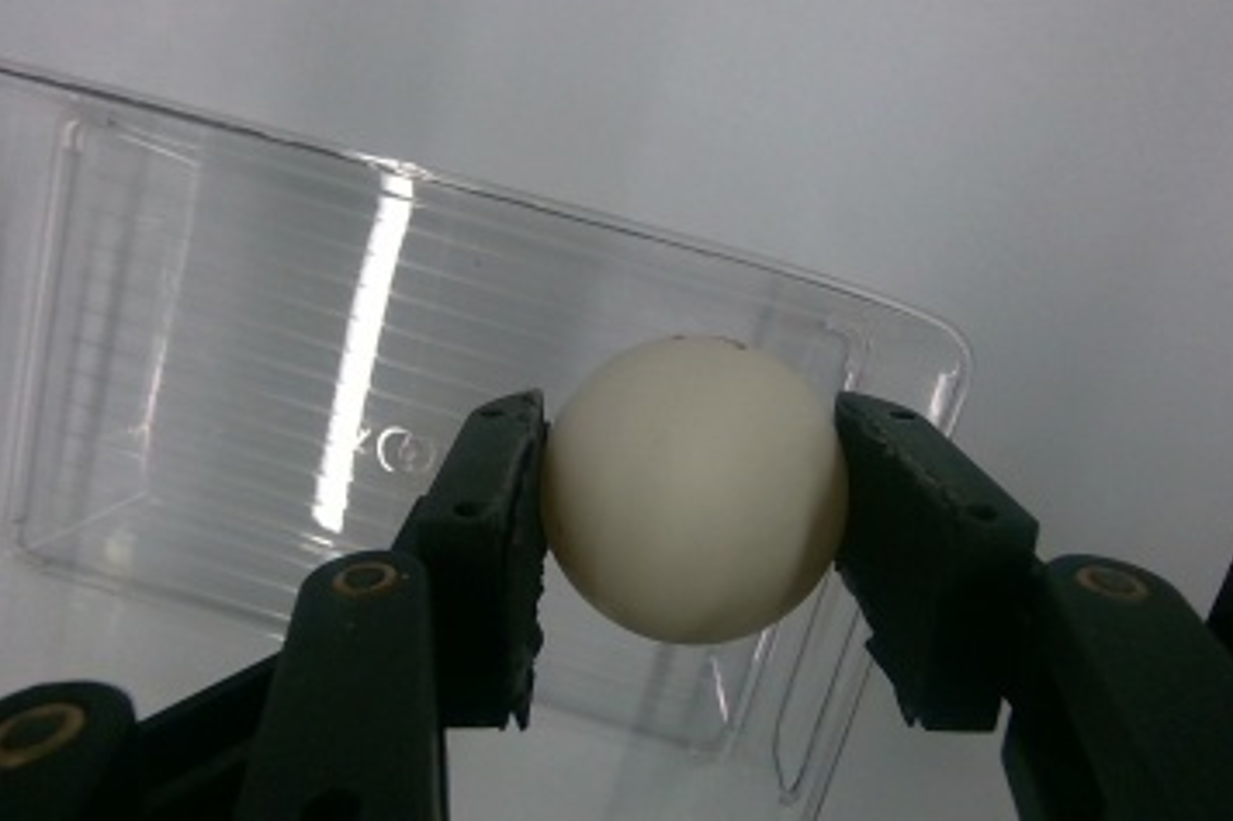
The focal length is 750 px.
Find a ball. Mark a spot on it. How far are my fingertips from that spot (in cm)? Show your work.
Where the fingertips would meet: pixel (687, 455), depth ≈ 11.4 cm
Ball: pixel (694, 490), depth ≈ 7.6 cm
Forward = object depth - fingertip depth = 7.6 - 11.4 = -3.8 cm
Right of the fingertips ≈ -0.2 cm
Down from the fingertips ≈ 0.1 cm
Straight-line distance = sqrt(forward^2 + right^2 + down^2) = sqrt((-3.8)^2 + (-0.2)^2 + 0.1^2) = 3.8 cm
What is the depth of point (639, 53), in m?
0.221
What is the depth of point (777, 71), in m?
0.220
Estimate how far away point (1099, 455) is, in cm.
23.1
